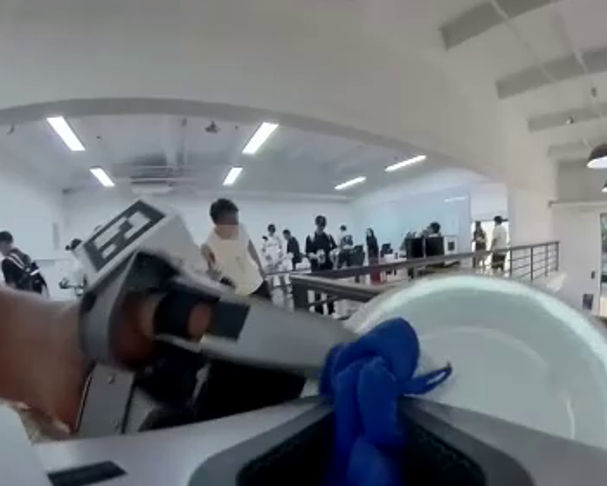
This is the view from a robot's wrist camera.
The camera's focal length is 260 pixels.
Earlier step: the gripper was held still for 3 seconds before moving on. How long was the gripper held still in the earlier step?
3 seconds
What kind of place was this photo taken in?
A large, white-walled indoor room
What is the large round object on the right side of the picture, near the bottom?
It is a pale, round dish that looks like a plate or shallow bowl.
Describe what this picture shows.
A gripper with a knotted blue piece at its tip is next to a pale round dish, with several people standing in a bright white room beyond a railing.
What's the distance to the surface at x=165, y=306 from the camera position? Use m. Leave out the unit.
0.13
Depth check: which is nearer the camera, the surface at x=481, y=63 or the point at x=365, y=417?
point at x=365, y=417
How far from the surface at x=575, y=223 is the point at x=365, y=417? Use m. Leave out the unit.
7.45
